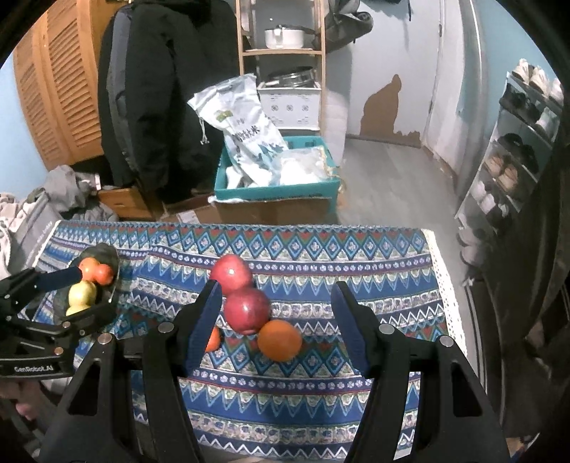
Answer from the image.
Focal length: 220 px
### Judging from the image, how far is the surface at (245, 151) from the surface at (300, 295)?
43.7 cm

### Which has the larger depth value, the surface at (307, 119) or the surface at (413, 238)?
the surface at (307, 119)

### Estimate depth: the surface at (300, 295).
36.4 cm

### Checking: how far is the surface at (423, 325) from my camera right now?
28.3 cm

